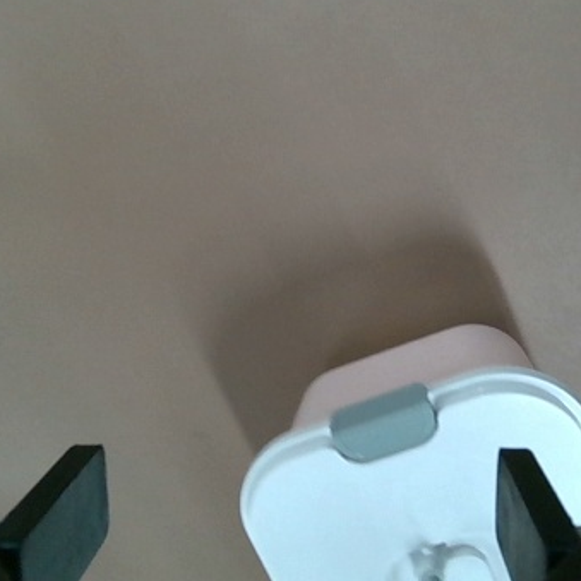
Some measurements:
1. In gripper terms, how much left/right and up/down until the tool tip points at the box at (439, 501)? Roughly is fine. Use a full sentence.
To center the box at (439, 501) on the tool axis, the gripper moves 72 millimeters to the right and 134 millimeters down.
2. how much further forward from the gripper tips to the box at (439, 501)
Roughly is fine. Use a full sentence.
In the pointing direction, the distance still to close between the jaws and the box at (439, 501) is 251 millimeters.
